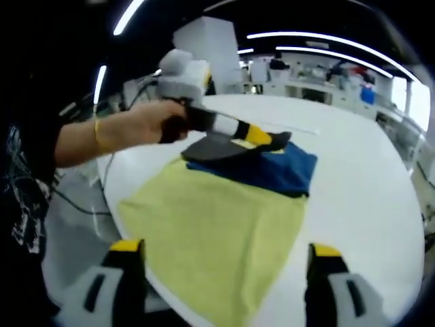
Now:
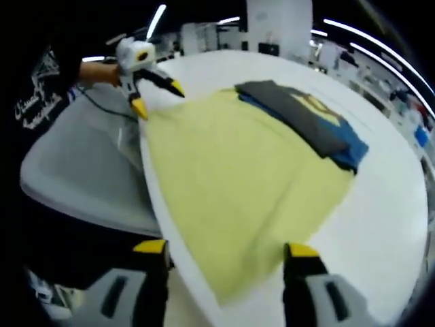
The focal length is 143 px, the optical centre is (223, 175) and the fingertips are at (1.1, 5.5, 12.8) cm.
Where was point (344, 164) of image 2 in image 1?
[295, 192]
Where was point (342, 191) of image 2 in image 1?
[298, 219]
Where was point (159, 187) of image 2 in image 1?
[148, 267]
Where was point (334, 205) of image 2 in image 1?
[294, 235]
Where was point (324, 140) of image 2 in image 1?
[271, 179]
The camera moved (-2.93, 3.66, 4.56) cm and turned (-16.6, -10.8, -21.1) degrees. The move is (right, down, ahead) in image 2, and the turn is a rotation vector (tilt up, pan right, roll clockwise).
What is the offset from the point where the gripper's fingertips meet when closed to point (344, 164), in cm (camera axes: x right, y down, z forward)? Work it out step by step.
In image 1: (295, 192)
Lens distortion: too large to triangulate
Estimated depth ≈ 17.0 cm
Right of the camera ≈ 19.8 cm
Down from the camera ≈ -1.8 cm
From the fingertips = (right, down, depth) - fingertips = (19.8, -1.8, 17.0) - (1.1, 5.5, 12.8) = (18.7, -7.3, 4.2) cm
If I closed now, would that point be between the fingertips? no
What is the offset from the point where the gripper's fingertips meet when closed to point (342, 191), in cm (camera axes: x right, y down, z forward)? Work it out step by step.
In image 1: (298, 219)
Lens distortion: too large to triangulate
Estimated depth ≈ 14.8 cm
Right of the camera ≈ 16.6 cm
Down from the camera ≈ 2.1 cm
From the fingertips = (right, down, depth) - fingertips = (16.6, 2.1, 14.8) - (1.1, 5.5, 12.8) = (15.5, -3.4, 2.0) cm
If I closed now, would that point be between the fingertips? no
